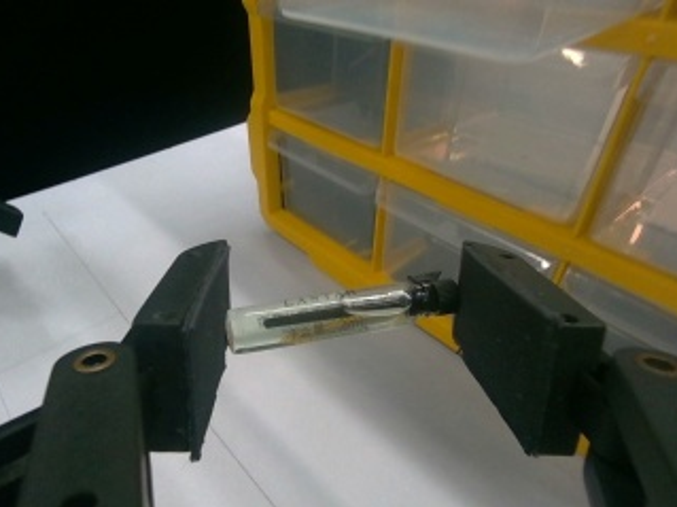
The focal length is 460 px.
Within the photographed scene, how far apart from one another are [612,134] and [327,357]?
0.686ft

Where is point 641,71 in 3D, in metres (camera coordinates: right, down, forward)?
(0.114, -0.069, 0.183)

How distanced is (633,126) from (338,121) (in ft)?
0.593

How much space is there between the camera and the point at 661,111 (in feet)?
0.615

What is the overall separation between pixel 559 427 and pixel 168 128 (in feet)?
4.881

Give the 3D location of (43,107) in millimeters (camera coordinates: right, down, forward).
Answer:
(-742, -369, 1100)

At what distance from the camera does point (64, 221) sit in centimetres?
44.0

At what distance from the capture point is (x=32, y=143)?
1.114 m

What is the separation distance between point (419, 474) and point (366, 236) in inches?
6.58

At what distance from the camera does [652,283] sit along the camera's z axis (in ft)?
0.689

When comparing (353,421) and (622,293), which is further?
(353,421)

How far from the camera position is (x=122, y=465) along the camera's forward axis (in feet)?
0.156

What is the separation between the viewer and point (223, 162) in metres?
0.547

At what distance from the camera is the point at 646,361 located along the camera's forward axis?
6.9 cm

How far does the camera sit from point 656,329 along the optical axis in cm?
21.9

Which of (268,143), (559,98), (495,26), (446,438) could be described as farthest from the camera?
(268,143)

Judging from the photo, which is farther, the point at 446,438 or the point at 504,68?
the point at 446,438

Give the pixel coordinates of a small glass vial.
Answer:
(321,315)
